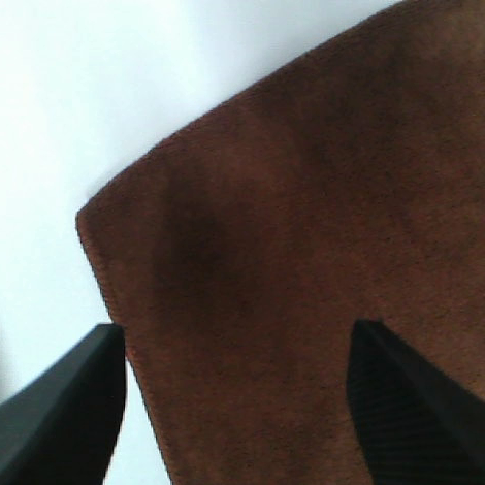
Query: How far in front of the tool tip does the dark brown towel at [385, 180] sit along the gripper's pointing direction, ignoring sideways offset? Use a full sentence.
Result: The along-axis distance from the fingertips to the dark brown towel at [385, 180] works out to 0.088 m.
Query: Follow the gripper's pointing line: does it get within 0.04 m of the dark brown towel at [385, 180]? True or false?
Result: false
